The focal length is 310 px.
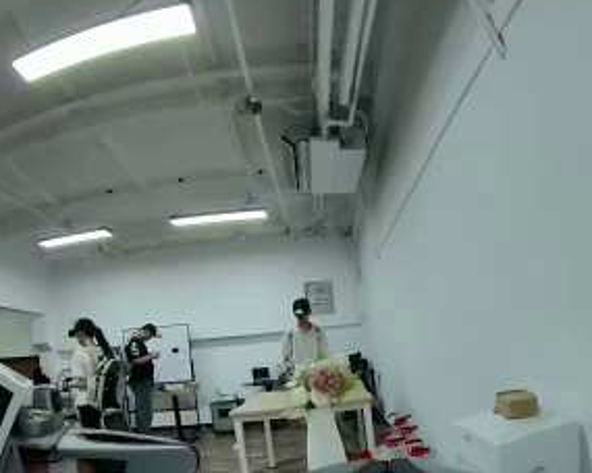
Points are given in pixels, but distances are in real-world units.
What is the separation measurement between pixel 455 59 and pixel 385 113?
1604mm

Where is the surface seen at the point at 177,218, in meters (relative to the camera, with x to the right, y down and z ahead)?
(-1.521, -0.249, 4.192)

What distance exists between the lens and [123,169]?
4190mm

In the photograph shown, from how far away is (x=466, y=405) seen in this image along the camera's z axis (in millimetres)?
1263

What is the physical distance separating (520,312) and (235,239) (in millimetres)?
5177

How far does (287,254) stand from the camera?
5571 mm

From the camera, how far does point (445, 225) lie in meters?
1.56

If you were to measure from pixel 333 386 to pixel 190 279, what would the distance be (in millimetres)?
5292

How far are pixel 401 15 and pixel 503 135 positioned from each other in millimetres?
1668

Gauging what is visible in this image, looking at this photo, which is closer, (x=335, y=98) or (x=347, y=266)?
(x=335, y=98)

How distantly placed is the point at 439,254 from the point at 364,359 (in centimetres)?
356.7

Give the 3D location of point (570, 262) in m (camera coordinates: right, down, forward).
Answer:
(0.727, 0.038, 0.637)

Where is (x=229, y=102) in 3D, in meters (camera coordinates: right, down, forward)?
(-0.652, -1.259, 3.046)

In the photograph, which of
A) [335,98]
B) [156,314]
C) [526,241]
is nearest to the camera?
[526,241]

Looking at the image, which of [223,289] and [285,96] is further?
[223,289]

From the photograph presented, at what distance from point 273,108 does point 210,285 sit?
10.695 feet

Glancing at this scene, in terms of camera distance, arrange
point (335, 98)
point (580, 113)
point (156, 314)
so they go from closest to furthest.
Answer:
point (580, 113), point (335, 98), point (156, 314)

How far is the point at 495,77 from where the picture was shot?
1.01 metres

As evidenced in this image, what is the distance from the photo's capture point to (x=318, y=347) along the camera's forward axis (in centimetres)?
311.6

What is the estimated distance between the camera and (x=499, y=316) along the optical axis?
1.00 metres

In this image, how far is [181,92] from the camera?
10.384 ft

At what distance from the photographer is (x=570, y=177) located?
643 mm

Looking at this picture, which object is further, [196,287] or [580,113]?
[196,287]
